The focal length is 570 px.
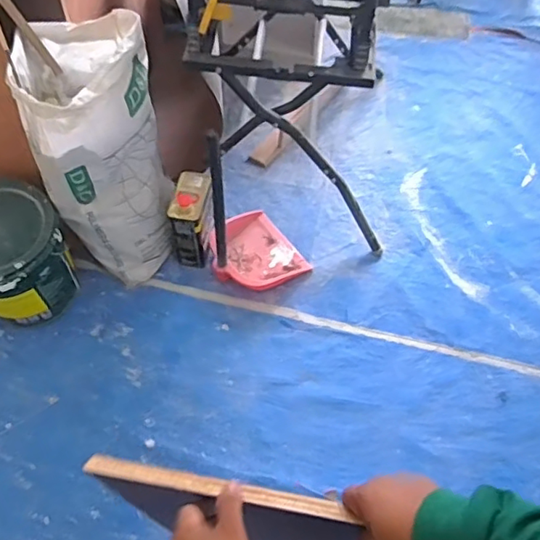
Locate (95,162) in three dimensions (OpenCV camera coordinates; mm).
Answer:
(-414, -254, 1359)

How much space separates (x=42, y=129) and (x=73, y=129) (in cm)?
6.8

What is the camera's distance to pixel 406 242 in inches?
71.31

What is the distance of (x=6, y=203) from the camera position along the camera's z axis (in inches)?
57.72

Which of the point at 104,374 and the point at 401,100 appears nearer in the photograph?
the point at 104,374

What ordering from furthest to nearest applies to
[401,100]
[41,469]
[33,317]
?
[401,100], [33,317], [41,469]

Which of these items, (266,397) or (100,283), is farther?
(100,283)

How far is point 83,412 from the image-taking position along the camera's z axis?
1.50 meters

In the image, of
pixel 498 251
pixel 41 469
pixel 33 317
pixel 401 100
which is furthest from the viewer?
pixel 401 100

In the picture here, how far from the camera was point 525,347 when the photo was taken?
1.61 meters

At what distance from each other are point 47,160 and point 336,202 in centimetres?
93.3

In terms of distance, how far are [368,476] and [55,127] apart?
3.609ft

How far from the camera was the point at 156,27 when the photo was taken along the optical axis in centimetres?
222.8

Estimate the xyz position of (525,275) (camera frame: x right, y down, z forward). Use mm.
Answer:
(764, 16, 1709)

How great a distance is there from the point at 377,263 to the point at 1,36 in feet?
3.82

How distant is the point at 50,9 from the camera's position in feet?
4.63

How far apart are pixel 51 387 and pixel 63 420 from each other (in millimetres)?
102

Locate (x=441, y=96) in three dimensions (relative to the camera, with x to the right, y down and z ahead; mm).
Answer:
(645, -650, 2152)

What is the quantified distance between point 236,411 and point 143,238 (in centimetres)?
55.1

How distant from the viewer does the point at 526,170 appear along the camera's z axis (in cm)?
198.5

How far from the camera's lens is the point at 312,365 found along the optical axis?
1.58 metres

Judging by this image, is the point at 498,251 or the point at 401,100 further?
the point at 401,100

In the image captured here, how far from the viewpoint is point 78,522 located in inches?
53.98
